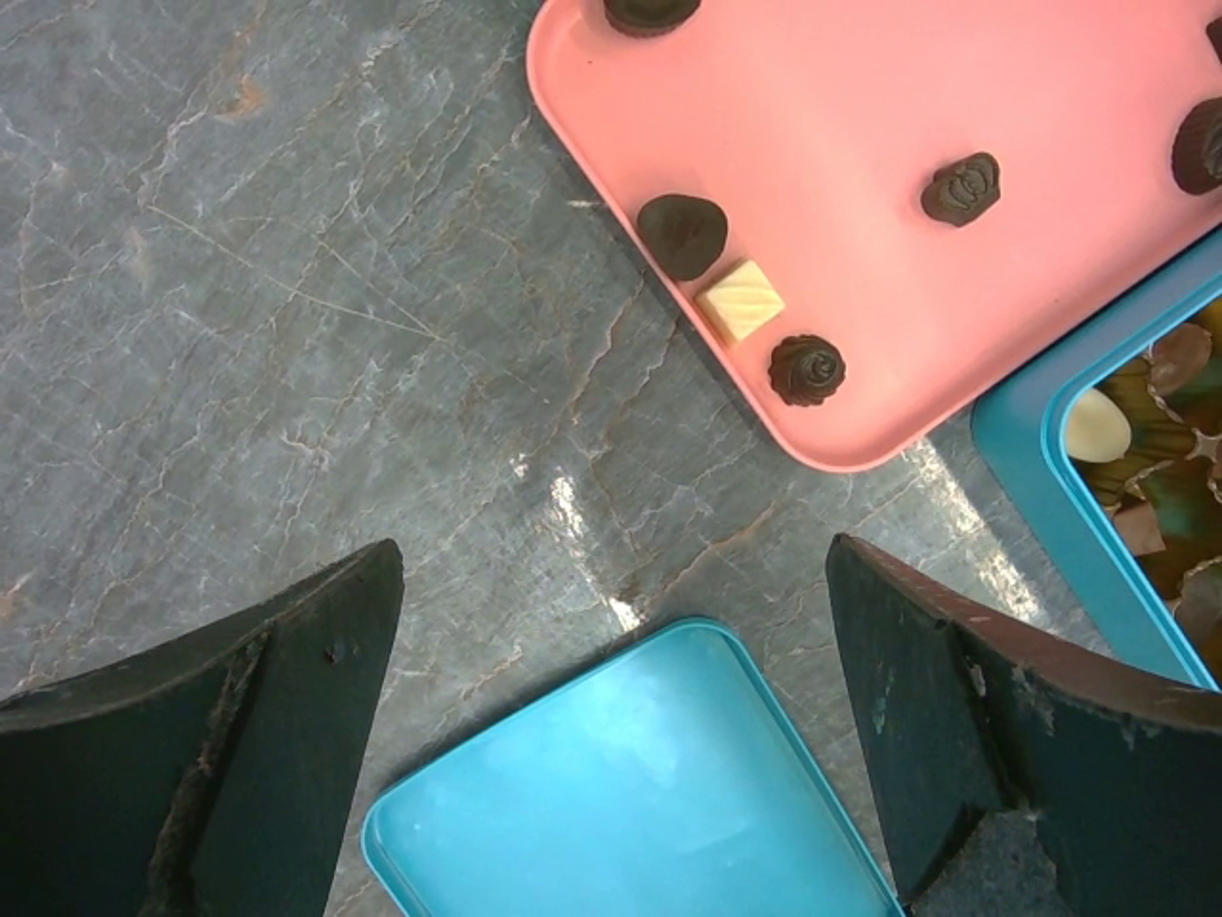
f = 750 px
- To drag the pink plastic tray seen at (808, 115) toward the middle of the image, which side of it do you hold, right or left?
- left
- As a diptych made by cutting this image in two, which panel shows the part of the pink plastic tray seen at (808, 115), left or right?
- right
